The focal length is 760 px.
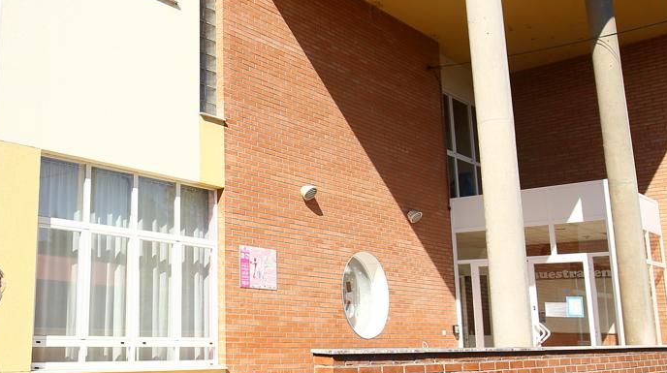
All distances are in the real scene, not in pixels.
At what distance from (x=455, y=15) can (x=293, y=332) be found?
6.98 m

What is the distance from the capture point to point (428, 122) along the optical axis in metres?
14.6

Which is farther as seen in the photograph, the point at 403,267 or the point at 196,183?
the point at 403,267

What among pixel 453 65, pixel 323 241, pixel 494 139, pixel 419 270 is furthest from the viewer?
pixel 453 65

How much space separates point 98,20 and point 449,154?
8.87 m

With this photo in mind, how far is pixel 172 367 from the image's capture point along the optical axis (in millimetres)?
8585

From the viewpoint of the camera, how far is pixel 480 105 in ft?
28.1

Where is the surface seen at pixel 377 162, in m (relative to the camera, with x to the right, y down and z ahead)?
(0.72, -0.41, 12.82)

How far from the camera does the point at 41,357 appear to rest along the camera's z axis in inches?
286

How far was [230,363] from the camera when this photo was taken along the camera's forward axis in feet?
30.2

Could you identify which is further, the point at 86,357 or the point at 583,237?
the point at 583,237

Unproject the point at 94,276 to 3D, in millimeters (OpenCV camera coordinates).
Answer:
(-2557, 970, 7950)

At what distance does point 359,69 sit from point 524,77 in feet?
19.1

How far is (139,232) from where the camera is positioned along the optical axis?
8.55 metres

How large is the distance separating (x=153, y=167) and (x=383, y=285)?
4992 mm

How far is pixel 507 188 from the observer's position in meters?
8.24

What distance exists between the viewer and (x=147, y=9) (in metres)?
8.97

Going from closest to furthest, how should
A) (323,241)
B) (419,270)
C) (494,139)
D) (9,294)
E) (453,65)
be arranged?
1. (9,294)
2. (494,139)
3. (323,241)
4. (419,270)
5. (453,65)

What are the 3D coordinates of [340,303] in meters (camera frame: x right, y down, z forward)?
(0.09, 1.70, 11.20)

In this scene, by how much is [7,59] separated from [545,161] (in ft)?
39.8

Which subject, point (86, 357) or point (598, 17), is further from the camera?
point (598, 17)

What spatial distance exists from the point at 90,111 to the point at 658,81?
1159 centimetres

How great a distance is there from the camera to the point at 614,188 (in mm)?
11729
